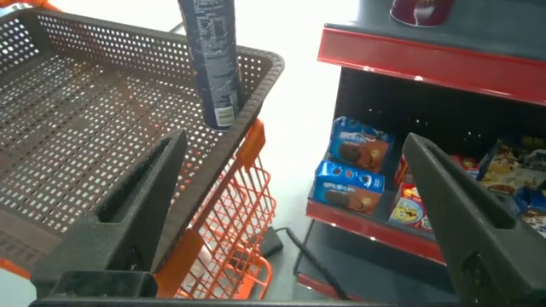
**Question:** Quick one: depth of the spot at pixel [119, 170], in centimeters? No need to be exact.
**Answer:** Roughly 38 centimeters.

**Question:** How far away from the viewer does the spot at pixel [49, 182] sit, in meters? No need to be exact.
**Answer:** That's 0.37 meters.

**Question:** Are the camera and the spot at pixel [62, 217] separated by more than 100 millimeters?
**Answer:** yes

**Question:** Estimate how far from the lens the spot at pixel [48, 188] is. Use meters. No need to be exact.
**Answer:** That's 0.37 meters.

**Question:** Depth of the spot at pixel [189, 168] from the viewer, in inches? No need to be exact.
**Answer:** 15 inches or so.

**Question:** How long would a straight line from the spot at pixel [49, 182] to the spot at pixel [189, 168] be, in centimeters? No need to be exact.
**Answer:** The distance is about 19 centimeters.

